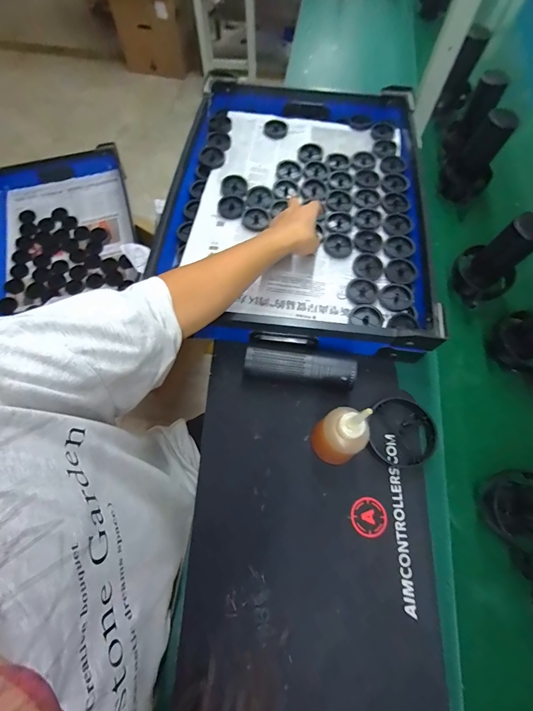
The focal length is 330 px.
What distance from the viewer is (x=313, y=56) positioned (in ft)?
3.14

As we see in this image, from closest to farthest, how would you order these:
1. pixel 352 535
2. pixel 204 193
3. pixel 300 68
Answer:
pixel 352 535, pixel 204 193, pixel 300 68

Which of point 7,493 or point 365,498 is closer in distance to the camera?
point 7,493

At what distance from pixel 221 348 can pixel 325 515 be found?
29.4 centimetres

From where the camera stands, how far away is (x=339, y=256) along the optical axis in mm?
588

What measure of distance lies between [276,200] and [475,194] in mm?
444

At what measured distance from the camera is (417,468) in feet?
1.50

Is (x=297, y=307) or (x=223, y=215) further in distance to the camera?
(x=223, y=215)

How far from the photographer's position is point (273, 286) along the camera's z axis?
1.823ft

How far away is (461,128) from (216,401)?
78.2 cm

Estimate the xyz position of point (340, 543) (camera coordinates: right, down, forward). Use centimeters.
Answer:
(9.8, 24.7, 43.3)

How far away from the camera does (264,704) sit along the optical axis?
362mm

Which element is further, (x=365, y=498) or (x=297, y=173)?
(x=297, y=173)

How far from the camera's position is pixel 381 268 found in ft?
1.89

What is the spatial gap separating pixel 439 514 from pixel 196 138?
0.84 metres

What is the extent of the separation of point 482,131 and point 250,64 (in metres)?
1.98

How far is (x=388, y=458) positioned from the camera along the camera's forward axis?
1.562 ft

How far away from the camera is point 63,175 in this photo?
4.211 ft

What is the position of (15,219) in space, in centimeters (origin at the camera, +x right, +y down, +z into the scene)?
(-91.3, -49.9, 121.6)

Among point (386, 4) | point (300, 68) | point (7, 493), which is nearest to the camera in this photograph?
point (7, 493)

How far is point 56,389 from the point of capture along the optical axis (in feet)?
0.84

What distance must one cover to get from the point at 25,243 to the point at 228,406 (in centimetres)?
111.7

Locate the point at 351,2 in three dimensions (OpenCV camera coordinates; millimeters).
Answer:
(311, -1287, 1176)
